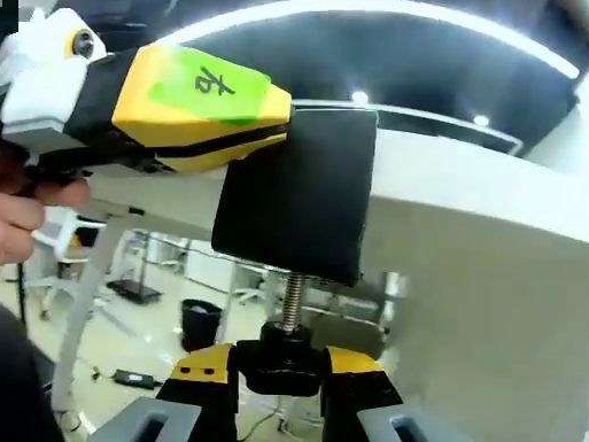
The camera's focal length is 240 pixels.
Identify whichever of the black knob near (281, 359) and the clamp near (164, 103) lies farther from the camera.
the black knob
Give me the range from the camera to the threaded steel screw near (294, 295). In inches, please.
3.6 in
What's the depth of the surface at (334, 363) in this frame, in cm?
8.2 cm
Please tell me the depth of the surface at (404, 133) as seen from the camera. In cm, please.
6.9 cm
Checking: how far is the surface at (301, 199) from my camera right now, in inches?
2.8 in
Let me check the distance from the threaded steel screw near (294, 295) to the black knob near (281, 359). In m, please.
0.028 m
